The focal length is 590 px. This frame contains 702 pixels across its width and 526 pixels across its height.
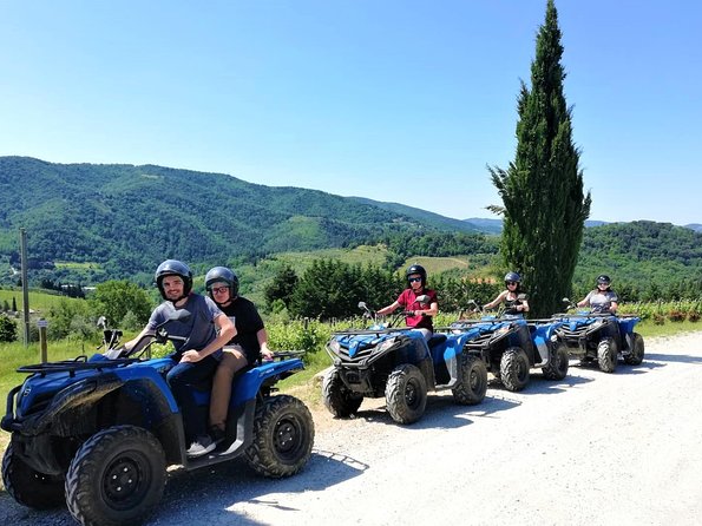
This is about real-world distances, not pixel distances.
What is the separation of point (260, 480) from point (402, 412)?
8.14 feet

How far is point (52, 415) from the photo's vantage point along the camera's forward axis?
4317 mm

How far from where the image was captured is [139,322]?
68.7 m

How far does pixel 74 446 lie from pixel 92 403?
427mm

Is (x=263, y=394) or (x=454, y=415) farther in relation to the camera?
(x=454, y=415)

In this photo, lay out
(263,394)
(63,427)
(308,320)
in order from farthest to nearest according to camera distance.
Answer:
(308,320) → (263,394) → (63,427)

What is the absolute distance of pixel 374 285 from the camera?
7745cm

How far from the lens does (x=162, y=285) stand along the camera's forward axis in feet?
17.6

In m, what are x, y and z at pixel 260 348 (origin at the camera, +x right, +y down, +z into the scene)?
(-0.96, 0.91, 6.30)

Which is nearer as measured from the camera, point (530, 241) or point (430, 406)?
point (430, 406)

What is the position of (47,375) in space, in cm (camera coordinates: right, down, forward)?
(-238, 89, 472)

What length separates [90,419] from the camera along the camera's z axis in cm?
487

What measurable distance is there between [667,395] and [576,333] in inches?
125

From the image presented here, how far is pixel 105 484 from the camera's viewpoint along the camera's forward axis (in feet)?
14.5

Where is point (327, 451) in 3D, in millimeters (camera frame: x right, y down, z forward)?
(-268, 2143, 6758)

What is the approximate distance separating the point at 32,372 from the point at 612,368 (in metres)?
11.1

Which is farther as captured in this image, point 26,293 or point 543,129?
point 26,293

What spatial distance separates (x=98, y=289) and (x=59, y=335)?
33169 millimetres

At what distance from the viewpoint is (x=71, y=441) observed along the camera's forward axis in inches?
193

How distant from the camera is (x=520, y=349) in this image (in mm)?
10505

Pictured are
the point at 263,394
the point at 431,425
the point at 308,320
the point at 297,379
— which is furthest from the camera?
the point at 308,320

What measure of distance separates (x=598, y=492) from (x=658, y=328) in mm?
21063

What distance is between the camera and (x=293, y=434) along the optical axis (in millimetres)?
5954
